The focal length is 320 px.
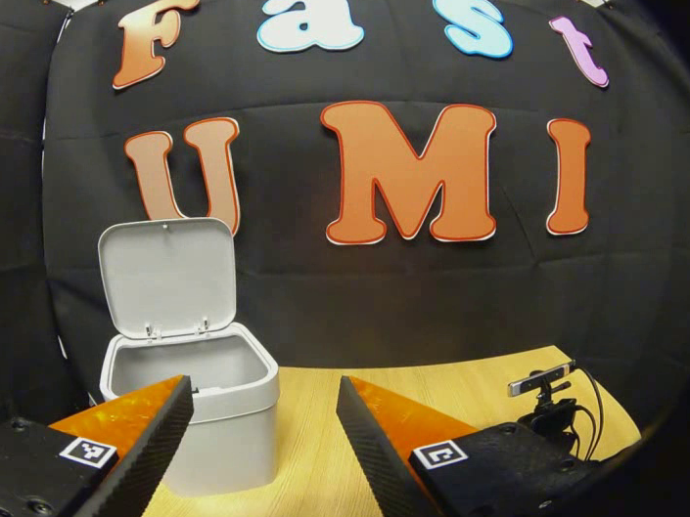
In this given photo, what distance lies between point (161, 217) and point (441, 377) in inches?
33.36

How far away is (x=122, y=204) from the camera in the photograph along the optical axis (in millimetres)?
648

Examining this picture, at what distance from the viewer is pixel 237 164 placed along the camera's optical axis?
0.614m

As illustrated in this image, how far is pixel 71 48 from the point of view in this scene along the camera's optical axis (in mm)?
481

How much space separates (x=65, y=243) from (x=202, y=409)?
0.734 meters

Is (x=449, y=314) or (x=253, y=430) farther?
(x=449, y=314)

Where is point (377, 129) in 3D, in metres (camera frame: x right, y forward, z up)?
(0.080, 0.599, 0.297)

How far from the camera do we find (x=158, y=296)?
41.7 cm

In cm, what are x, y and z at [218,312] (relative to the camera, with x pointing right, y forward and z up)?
(-20.7, 49.0, -10.7)

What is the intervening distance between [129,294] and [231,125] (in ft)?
1.467

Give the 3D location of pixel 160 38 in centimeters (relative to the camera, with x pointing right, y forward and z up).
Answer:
(-45.6, 53.8, 68.6)

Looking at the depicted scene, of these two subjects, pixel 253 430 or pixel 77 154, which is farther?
pixel 77 154

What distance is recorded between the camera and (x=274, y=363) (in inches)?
15.12

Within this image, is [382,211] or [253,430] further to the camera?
[382,211]

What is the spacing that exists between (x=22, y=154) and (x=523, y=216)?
1.331 metres

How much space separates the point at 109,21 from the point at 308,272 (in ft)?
3.592

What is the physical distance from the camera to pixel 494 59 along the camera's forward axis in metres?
0.560

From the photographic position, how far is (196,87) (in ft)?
1.888

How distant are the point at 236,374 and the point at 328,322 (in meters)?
0.274

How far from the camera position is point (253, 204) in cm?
64.2

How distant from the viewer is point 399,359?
2.566 ft
